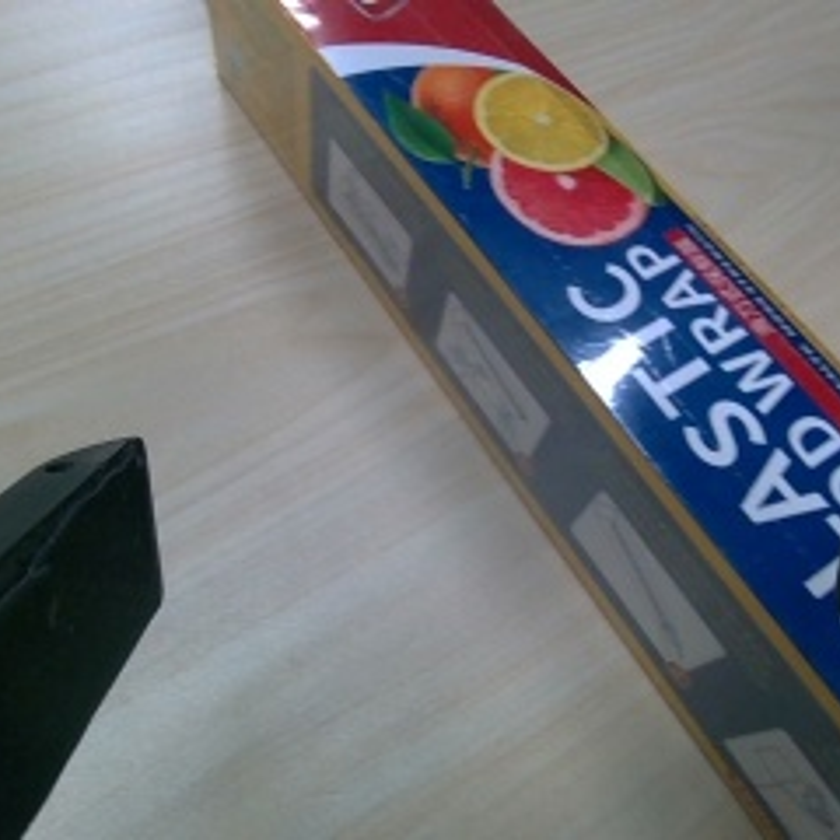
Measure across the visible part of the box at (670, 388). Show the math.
Physical span ≈ 6.7 cm
Edges: (523, 494), (782, 309)
Span in the image = sqrt((782 - 523)^2 + (494 - 309)^2) = 318 px
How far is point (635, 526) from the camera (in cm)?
14.3
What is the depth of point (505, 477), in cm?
18.4
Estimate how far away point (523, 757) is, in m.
0.15
